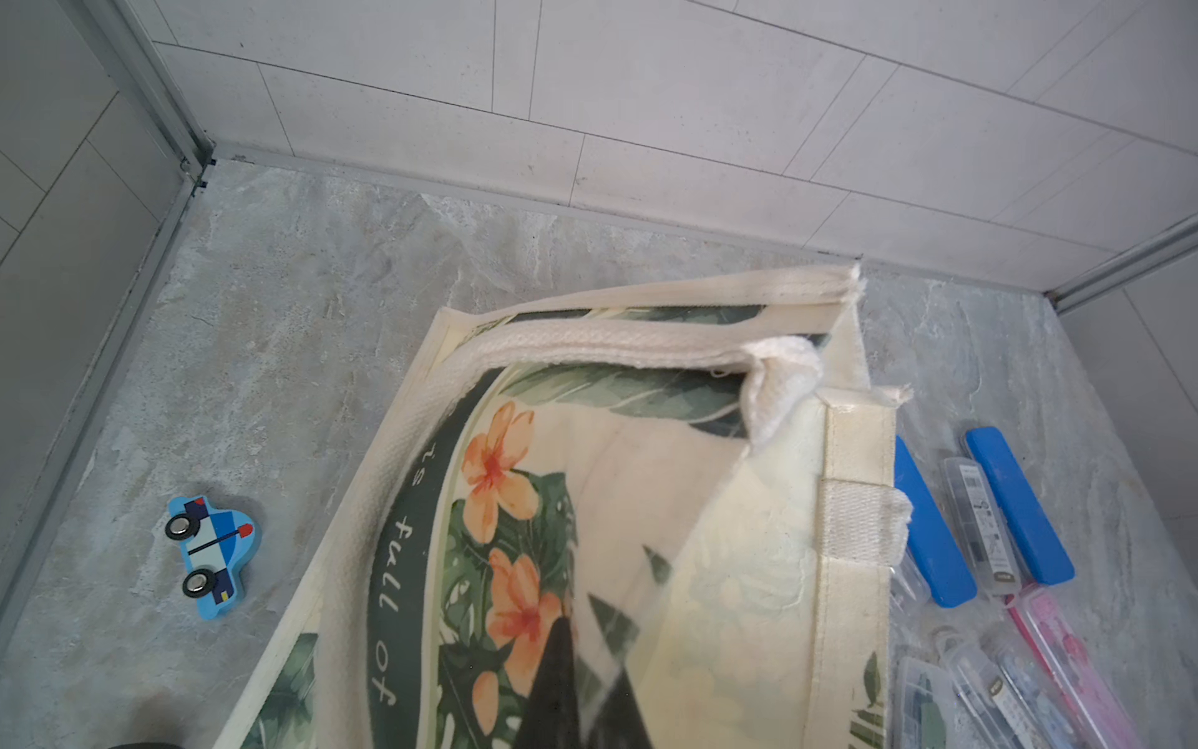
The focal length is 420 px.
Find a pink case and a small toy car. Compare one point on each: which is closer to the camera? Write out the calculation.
Pink case: pixel (1058, 646), depth ≈ 40.3 cm
Small toy car: pixel (214, 534), depth ≈ 28.2 cm
Compare the depths: 28.2 < 40.3
Answer: small toy car
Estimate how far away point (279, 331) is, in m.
0.363
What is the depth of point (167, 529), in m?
0.273
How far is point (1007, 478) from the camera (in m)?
0.461
